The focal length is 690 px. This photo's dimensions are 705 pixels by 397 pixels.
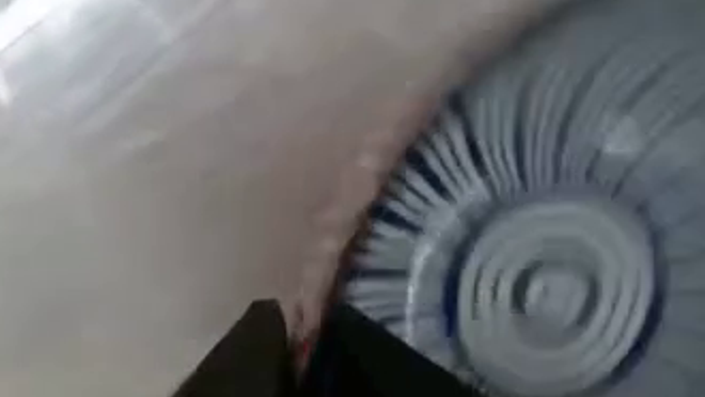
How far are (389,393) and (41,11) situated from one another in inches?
4.22

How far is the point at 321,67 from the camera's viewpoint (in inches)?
5.83

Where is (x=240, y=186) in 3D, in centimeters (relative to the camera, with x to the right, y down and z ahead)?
(-2.4, -0.3, 14.7)

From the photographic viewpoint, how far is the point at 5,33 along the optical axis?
0.437ft

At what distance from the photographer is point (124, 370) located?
0.15 metres

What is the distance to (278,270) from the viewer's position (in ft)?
0.49

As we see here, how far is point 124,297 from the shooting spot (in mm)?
144

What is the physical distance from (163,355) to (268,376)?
0.08 m

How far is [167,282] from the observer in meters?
0.14

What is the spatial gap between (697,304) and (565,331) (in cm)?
2.8

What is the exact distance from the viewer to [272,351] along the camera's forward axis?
0.09 meters

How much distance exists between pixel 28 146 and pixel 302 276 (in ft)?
0.21

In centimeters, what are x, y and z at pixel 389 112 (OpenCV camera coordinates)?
(0.7, -1.8, 15.1)

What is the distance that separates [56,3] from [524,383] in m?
0.12

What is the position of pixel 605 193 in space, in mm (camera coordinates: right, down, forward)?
(49, -1, 145)

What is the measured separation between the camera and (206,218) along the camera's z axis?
14.6 cm

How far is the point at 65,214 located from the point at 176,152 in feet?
0.09

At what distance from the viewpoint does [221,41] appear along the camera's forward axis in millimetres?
143
